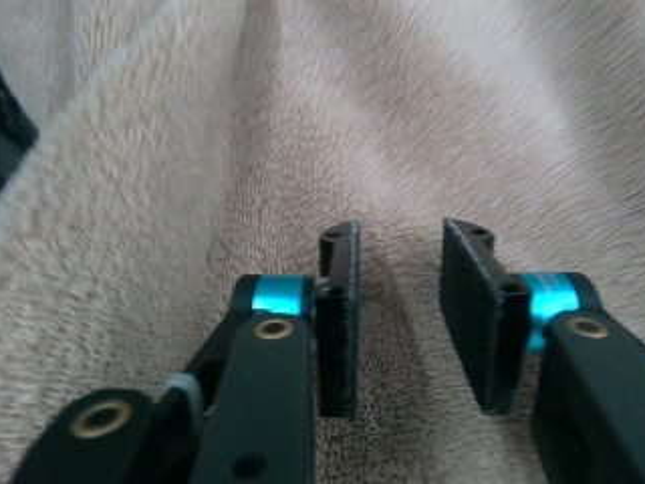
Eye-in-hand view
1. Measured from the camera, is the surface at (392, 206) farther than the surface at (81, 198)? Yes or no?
Yes.
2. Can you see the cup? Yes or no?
No.
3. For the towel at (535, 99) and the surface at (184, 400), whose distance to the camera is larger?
The towel at (535, 99).
